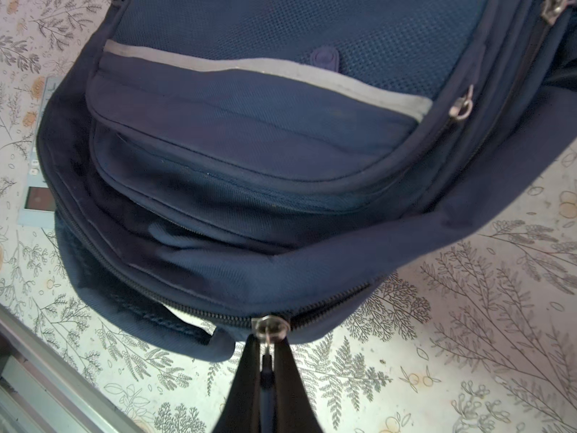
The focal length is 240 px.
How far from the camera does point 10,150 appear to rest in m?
0.270

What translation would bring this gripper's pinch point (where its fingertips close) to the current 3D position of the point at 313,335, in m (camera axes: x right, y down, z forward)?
(0.020, 0.003, 0.019)

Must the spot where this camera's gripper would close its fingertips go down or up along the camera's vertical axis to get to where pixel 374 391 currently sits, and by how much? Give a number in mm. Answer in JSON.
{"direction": "down", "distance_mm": 72}

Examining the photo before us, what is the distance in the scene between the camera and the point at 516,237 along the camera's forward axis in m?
0.186

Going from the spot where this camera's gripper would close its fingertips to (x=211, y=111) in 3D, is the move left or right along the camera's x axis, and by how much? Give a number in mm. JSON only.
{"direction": "left", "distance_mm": 31}

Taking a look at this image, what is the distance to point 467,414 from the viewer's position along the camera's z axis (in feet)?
0.584

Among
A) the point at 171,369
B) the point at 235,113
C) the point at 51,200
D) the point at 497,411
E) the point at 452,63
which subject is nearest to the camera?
the point at 452,63

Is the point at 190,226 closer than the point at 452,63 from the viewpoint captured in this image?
No

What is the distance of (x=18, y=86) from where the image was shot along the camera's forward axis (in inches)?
11.07

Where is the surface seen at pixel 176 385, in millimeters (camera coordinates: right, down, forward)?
(-99, 139, 208)

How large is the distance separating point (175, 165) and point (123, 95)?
58mm

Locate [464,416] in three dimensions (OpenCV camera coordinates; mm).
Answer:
(118, 126, 178)

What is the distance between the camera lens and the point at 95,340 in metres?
0.225

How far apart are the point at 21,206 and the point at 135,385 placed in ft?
0.774

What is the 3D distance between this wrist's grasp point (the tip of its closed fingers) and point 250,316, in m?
0.014

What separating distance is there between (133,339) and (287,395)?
221mm

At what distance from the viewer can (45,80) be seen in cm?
27.4

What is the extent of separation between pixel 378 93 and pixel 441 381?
189 mm

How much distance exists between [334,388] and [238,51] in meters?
0.222

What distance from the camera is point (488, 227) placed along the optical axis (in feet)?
0.622

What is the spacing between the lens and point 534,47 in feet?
0.389

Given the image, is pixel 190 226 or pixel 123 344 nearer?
pixel 190 226

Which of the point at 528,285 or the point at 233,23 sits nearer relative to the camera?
the point at 233,23

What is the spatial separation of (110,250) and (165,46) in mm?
117

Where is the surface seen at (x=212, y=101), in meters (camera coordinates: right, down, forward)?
(-0.040, -0.056, 0.123)

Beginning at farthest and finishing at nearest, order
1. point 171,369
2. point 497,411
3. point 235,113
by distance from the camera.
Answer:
point 171,369 → point 497,411 → point 235,113

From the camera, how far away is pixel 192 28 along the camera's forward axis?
13.6 centimetres
